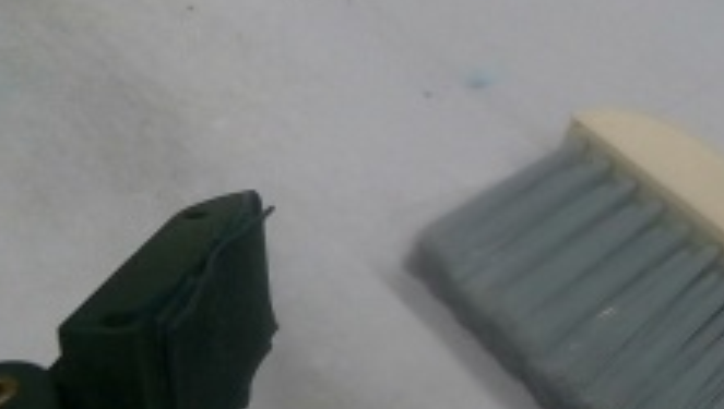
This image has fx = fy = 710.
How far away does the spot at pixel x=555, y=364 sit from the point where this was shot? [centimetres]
15.1 cm
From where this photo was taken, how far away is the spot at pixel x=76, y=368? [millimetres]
69 mm
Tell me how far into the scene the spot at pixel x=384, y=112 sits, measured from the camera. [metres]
0.227 m
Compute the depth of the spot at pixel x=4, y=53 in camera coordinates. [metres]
0.214 m
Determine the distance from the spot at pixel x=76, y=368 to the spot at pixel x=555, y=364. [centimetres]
10.8 cm
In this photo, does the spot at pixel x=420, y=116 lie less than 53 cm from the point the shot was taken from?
Yes
